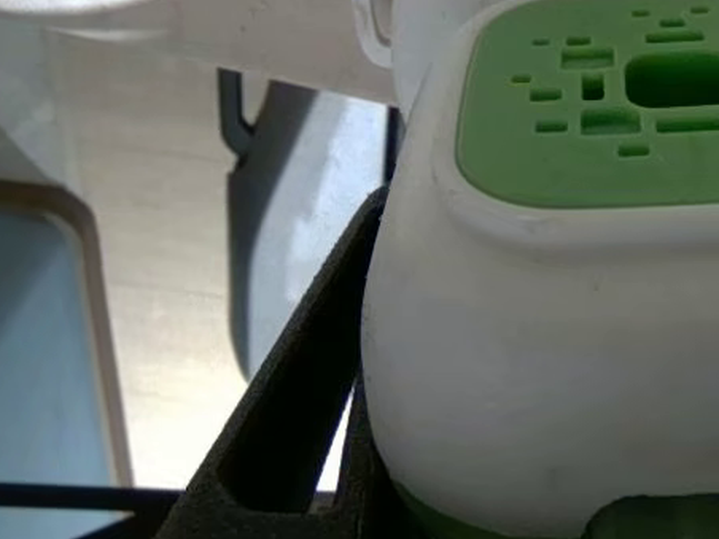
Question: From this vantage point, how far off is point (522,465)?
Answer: The camera is 0.076 meters from point (522,465).

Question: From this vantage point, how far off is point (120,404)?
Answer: The camera is 1.504 meters from point (120,404).

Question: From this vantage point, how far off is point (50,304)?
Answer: The camera is 1.241 meters from point (50,304).

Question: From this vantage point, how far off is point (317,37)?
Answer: The camera is 0.171 meters from point (317,37).

